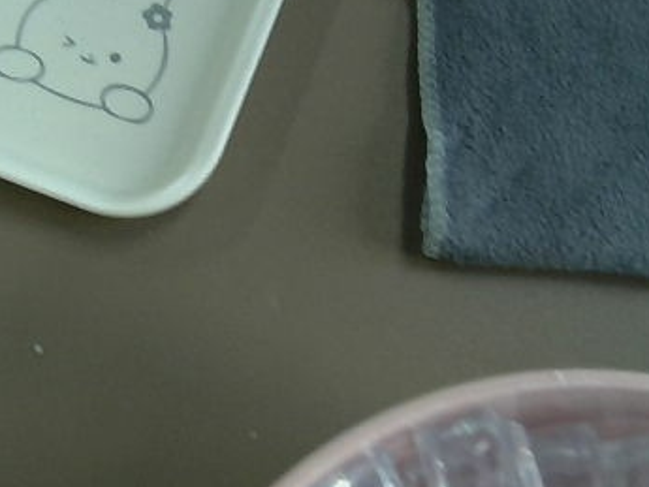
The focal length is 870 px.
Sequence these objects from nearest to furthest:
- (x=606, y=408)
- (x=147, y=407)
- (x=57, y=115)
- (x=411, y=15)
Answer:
1. (x=606, y=408)
2. (x=147, y=407)
3. (x=57, y=115)
4. (x=411, y=15)

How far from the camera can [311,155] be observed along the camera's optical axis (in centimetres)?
30.0

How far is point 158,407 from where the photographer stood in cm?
27.5

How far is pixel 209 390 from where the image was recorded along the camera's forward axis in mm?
277

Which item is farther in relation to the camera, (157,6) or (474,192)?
(157,6)

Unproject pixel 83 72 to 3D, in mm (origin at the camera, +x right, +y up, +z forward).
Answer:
(-84, 60, 300)

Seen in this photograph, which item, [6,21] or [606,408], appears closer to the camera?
[606,408]

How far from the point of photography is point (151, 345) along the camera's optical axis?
27.9cm

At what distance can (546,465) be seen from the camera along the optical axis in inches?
8.30

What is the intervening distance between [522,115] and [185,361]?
13.7 cm

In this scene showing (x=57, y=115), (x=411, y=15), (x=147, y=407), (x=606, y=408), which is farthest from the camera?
(x=411, y=15)

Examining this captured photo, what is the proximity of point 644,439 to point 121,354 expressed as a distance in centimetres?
15.7

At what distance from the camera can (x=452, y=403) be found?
185 mm

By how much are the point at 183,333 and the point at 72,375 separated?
0.127ft

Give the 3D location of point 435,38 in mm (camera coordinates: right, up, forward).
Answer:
(37, 69, 305)

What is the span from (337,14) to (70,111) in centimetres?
10.0

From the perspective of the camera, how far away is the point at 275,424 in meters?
0.276

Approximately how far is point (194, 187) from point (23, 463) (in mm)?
105

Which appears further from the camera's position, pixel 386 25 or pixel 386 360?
pixel 386 25

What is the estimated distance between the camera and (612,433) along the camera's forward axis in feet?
0.685

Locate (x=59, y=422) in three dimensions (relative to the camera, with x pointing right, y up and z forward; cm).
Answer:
(-8.5, -5.8, 27.1)

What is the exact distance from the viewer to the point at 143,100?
299 millimetres

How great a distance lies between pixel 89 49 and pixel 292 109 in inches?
2.93
